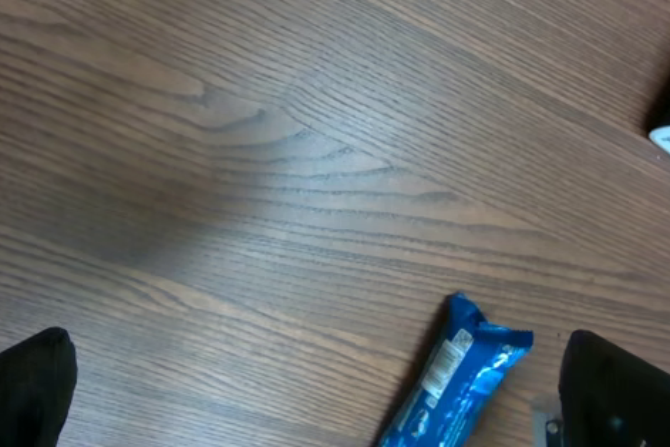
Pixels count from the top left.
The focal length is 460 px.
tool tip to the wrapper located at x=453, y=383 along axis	15.5cm.
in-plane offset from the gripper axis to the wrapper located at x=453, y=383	Right: 9.7cm / down: 18.5cm.
